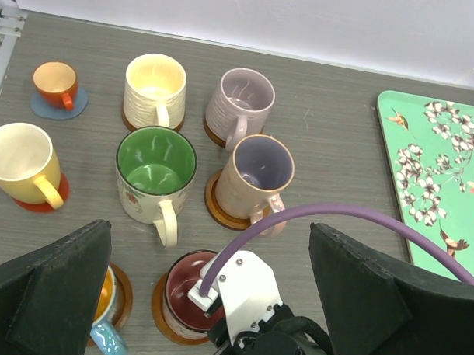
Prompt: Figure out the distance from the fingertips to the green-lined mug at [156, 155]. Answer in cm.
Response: 37.0cm

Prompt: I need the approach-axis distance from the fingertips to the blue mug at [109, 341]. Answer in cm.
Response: 1.5cm

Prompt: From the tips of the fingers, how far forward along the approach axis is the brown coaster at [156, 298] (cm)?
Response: 9.5cm

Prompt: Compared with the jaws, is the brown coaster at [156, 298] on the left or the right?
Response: left

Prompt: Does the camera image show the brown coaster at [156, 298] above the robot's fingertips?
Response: no

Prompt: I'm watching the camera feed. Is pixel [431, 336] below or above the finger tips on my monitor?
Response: below

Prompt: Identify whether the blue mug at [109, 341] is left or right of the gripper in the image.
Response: left

